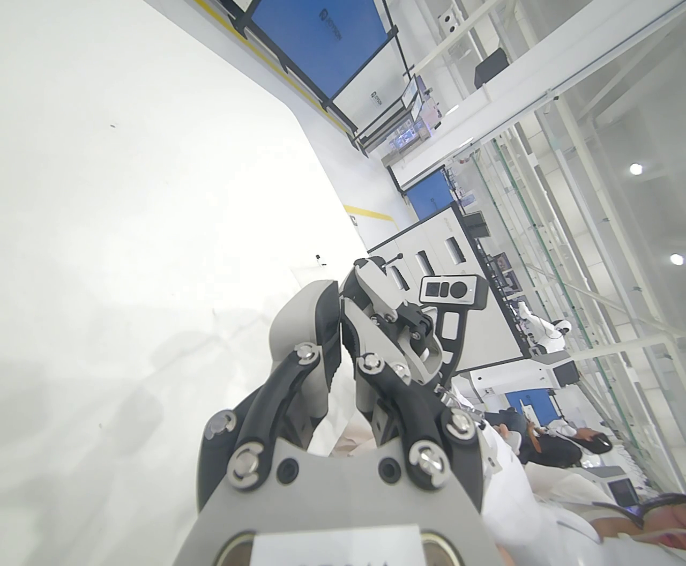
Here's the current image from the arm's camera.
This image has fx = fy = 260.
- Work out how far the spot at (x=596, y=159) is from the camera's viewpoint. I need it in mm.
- 3185 millimeters
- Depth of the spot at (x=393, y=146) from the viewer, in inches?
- 154.7 inches
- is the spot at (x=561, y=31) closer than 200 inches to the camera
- Yes
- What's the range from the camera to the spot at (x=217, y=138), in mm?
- 309 millimeters
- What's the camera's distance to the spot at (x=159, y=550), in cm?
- 12.7 centimeters
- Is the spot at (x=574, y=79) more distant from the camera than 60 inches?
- Yes
